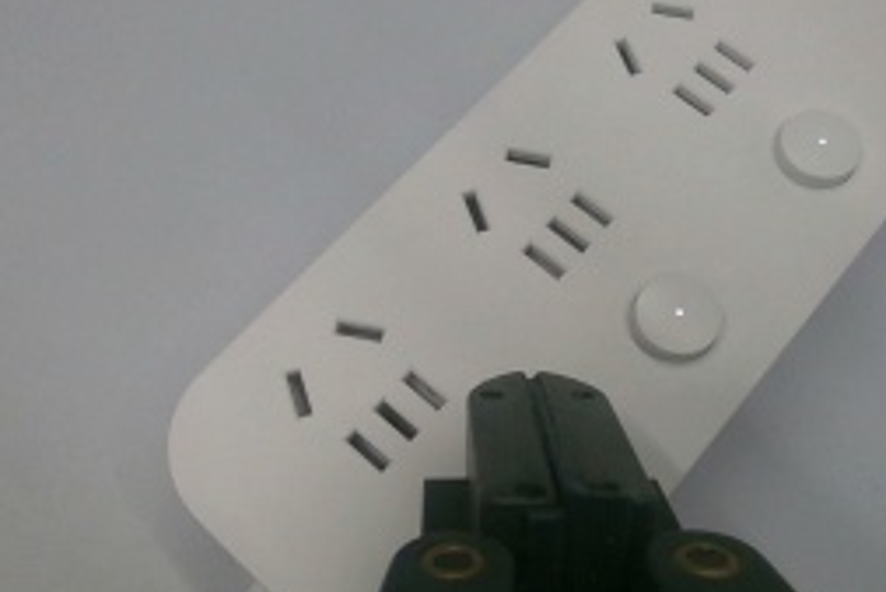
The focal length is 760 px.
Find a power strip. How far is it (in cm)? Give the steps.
Location: (621, 232)
Edge pixels: (473, 112), (747, 394)
Apparent span = sqrt((747 - 473)^2 + (394 - 112)^2) = 393 px
Real span: about 6.6 cm
Depth = focal length * real span / apparent span = 760 * 6.6 / 393 = 12.8 cm
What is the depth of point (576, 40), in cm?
13.7
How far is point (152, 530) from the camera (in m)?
0.142
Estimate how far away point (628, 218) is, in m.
0.127
